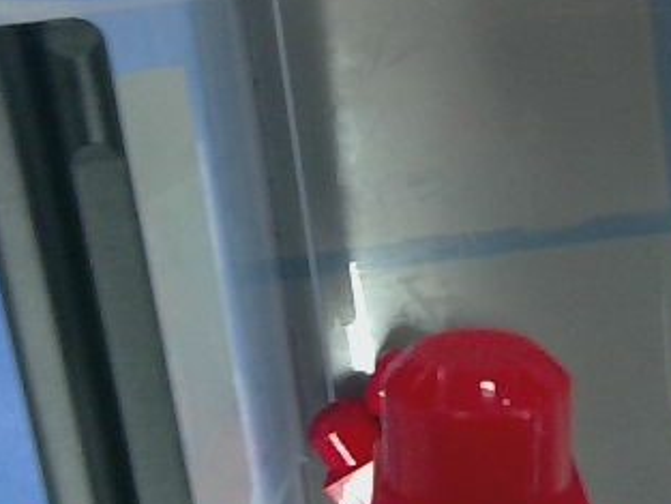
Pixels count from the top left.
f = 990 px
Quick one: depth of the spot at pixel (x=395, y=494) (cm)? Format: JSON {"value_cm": 14}
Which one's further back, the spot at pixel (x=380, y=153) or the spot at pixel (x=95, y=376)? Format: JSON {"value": "spot at pixel (x=380, y=153)"}
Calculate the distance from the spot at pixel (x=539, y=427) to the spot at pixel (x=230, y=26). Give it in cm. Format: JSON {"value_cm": 27}
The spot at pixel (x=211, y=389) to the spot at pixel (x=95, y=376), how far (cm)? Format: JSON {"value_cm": 9}
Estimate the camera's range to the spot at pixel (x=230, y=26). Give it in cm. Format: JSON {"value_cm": 37}
